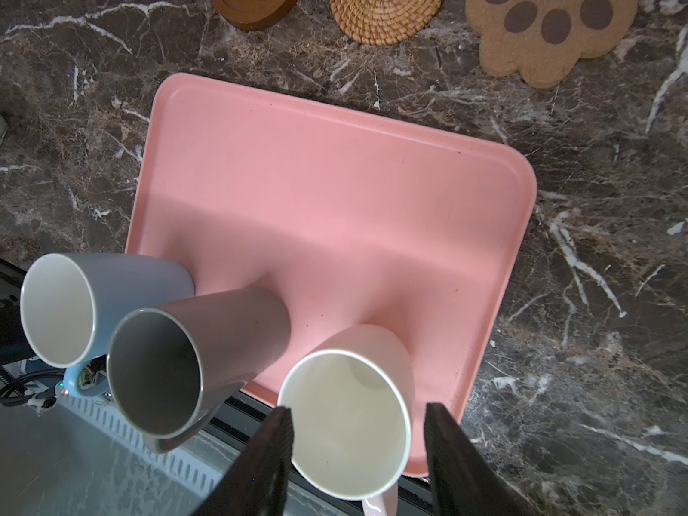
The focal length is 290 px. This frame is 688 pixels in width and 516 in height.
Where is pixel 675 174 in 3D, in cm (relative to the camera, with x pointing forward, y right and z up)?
(19.2, 23.7, 5.6)

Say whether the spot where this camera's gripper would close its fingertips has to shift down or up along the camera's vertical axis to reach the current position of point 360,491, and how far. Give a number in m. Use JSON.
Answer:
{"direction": "down", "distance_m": 0.074}

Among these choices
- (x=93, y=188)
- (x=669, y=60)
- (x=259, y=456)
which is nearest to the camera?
(x=259, y=456)

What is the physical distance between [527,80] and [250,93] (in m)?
0.246

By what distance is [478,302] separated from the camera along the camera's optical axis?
23.3 centimetres

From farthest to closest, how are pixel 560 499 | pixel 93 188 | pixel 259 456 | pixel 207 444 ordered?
pixel 93 188 → pixel 207 444 → pixel 560 499 → pixel 259 456

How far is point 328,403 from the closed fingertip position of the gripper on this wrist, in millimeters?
137

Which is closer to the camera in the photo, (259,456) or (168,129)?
(259,456)

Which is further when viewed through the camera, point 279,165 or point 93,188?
point 93,188

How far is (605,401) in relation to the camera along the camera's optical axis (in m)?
0.210

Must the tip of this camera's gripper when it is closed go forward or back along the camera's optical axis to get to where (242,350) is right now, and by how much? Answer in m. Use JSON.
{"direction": "forward", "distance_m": 0.125}

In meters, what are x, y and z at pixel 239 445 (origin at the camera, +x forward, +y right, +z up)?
(0.315, -0.110, -0.186)

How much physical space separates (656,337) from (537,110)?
0.596ft

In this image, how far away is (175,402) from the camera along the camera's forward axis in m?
0.221

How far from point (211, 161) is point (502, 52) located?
0.931ft

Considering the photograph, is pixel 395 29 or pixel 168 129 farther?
pixel 168 129

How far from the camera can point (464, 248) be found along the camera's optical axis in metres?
0.236

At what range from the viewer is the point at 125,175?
0.355m

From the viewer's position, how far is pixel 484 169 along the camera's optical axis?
0.748 ft

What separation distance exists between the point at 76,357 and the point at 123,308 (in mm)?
44

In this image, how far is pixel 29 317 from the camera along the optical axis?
0.248 metres

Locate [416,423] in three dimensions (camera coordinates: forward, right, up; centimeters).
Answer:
(25.3, 6.5, -13.7)

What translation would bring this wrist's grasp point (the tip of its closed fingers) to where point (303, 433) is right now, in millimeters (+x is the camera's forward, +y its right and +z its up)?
(92, -30, -55)

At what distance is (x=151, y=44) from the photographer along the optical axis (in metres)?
0.336

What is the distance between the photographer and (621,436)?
208mm

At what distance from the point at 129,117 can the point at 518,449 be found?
1.670 ft

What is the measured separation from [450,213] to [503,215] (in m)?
0.040
